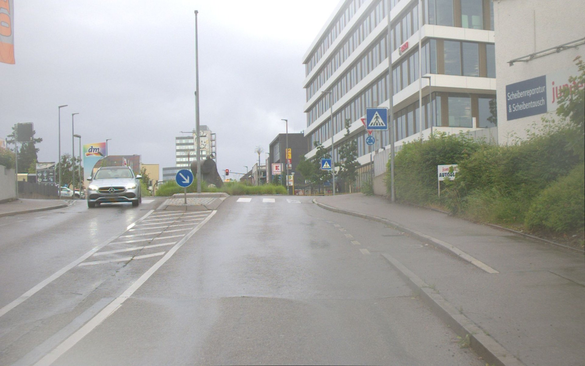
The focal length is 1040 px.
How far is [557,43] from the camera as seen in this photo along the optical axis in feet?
90.8

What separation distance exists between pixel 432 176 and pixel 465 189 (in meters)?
5.57

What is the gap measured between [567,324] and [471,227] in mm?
12407

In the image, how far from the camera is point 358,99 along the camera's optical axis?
36771 mm

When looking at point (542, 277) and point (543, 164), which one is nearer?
point (542, 277)

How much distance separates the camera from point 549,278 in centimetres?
1246

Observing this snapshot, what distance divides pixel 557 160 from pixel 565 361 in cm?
1415

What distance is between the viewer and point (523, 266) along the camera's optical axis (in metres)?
13.6

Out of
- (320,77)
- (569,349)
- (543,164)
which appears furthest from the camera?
(320,77)

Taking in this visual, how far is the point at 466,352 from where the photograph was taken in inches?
338

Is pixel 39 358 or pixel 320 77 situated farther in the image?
pixel 320 77

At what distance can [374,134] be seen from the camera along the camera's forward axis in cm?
4481

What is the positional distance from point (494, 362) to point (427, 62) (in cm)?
3068

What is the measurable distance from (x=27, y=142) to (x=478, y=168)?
2526 cm

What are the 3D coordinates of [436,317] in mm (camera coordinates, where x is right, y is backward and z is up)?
(1477, -10544, -1385)

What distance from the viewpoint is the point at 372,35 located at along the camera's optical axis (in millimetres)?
36400

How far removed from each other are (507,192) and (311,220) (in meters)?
15.7

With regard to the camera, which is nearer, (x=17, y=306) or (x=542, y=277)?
(x=17, y=306)

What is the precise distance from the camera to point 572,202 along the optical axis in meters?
17.2

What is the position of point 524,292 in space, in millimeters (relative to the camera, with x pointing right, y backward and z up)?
(2504, -11161, -1203)

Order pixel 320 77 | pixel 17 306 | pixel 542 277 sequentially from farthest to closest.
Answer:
pixel 320 77 > pixel 542 277 > pixel 17 306

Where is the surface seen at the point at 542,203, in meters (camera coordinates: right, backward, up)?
(5.11, -21.21, -0.49)

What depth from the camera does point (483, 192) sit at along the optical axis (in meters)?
23.0
